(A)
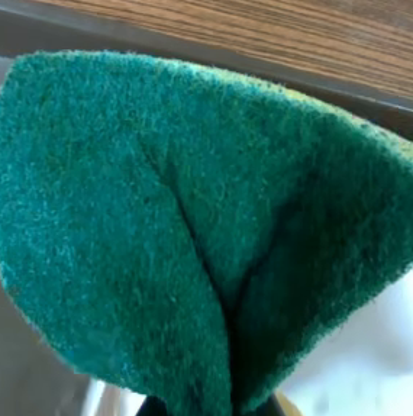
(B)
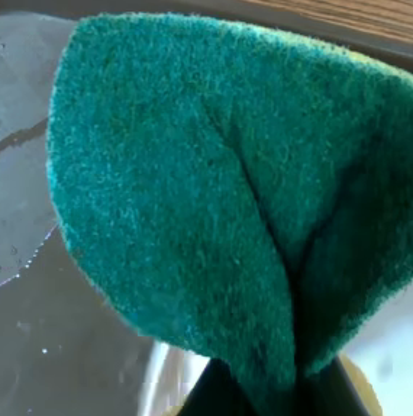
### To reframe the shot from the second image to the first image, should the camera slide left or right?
Right

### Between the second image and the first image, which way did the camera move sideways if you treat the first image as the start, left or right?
Left

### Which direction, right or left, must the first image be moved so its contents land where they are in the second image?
Right

